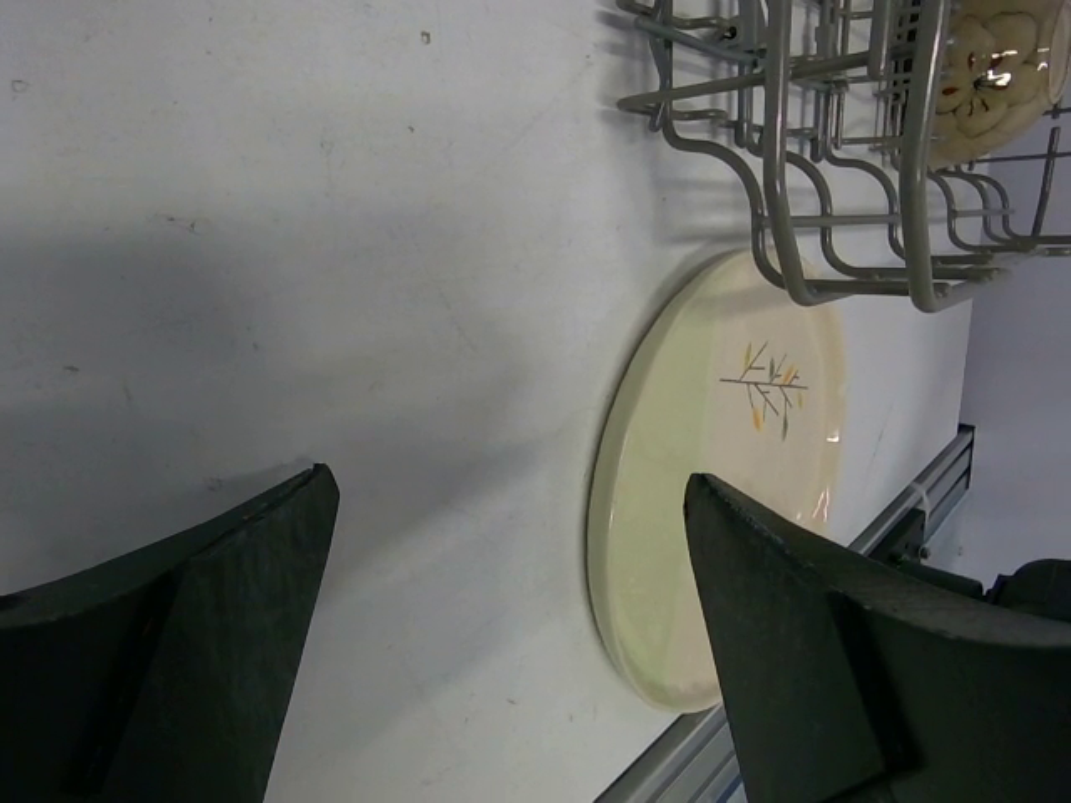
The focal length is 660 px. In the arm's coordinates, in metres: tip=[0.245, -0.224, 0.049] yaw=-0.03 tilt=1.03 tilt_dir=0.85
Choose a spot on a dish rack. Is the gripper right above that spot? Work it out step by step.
Dish rack: pixel (887, 32)
Going straight down, the gripper lands at: (410, 455)
Offset right in the image ≈ 0.065 m
Offset up in the image ≈ 0.100 m
Image right, in the arm's axes = (cos(yaw), sin(yaw)) = (cos(-0.03), sin(-0.03)) = (1.000, -0.030)
Image up, in the arm's axes = (-sin(yaw), cos(yaw)) = (0.030, 1.000)
Move = offset right × image right + offset up × image up = 0.065 × (1.000, -0.030) + 0.100 × (0.030, 1.000) = (0.068, 0.098) m
Target = tip + move = (0.245, -0.224) + (0.068, 0.098) = (0.313, -0.126) m
Distance to move = √(0.068² + 0.098²) = 0.119 m
Lined up (within 0.02 m)? 0.119 ≥ 0.02, so no
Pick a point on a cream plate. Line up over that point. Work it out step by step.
Cream plate: pixel (730, 392)
Going straight down, the gripper lands at: (410, 455)
Offset right in the image ≈ 0.169 m
Offset up in the image ≈ 0.001 m
Image right, in the arm's axes = (cos(yaw), sin(yaw)) = (cos(-0.03), sin(-0.03)) = (1.000, -0.030)
Image up, in the arm's axes = (-sin(yaw), cos(yaw)) = (0.030, 1.000)
Move = offset right × image right + offset up × image up = 0.169 × (1.000, -0.030) + 0.001 × (0.030, 1.000) = (0.169, -0.004) m
Target = tip + move = (0.245, -0.224) + (0.169, -0.004) = (0.414, -0.228) m
Distance to move = √(0.169² + (-0.004)²) = 0.169 m
Lined up to begin with (within 0.02 m)? 0.169 ≥ 0.02, so no
